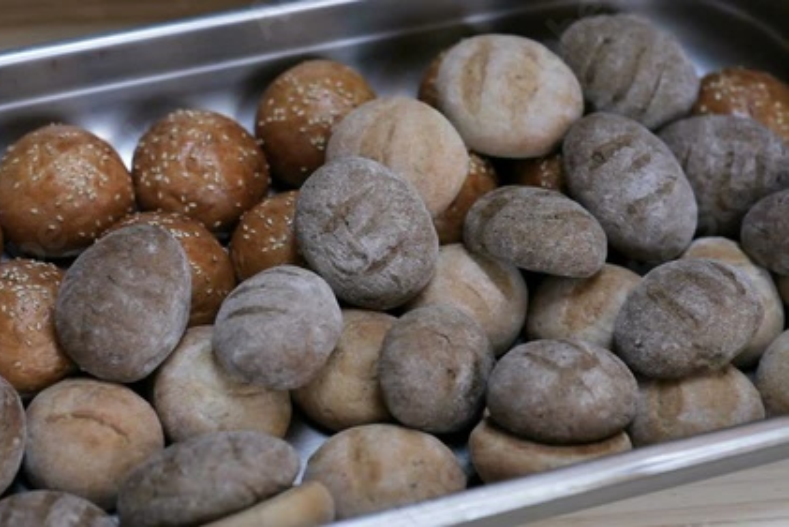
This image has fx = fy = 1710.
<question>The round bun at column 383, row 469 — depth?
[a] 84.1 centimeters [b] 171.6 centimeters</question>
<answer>a</answer>
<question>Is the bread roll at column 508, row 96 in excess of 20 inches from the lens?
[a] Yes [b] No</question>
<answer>a</answer>
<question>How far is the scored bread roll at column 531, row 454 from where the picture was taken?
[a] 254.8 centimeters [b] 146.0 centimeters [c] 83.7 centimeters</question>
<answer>c</answer>
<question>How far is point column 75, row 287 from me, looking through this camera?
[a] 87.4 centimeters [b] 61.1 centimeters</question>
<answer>a</answer>
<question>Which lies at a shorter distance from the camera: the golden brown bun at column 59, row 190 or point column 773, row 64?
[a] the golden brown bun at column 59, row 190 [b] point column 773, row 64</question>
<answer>a</answer>
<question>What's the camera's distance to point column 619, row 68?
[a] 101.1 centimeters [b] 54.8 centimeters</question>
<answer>a</answer>
